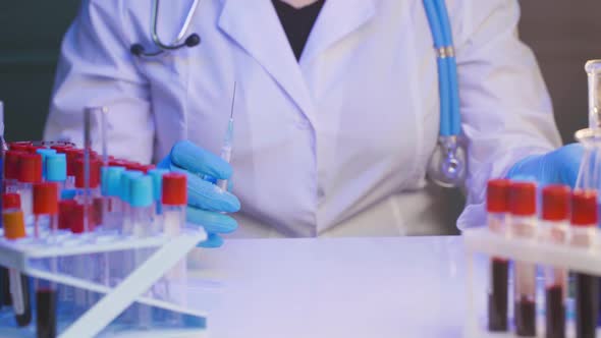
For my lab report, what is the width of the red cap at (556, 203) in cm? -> about 1.6cm
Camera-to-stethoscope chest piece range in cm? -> about 138.0cm
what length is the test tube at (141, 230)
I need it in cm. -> about 10.4cm
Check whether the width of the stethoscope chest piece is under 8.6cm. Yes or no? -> yes
